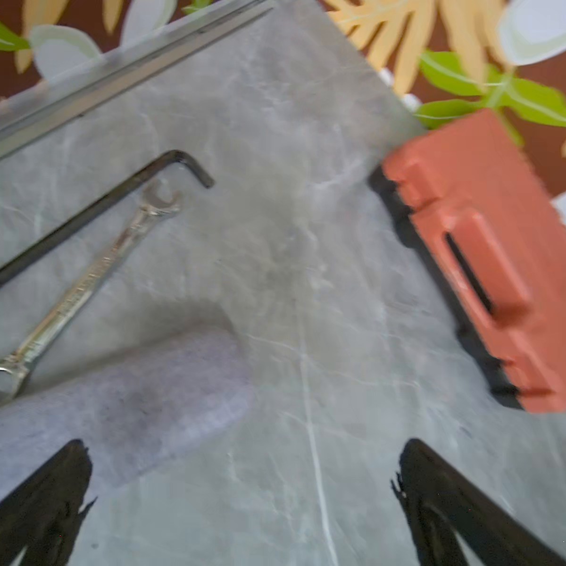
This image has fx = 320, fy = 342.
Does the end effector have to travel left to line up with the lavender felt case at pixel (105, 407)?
yes

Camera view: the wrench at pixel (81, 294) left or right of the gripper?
left

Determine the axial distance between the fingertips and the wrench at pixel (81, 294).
119mm

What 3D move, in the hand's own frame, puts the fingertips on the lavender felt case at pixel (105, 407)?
left 73mm / down 44mm / forward 59mm

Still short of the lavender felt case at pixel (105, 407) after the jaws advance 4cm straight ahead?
yes

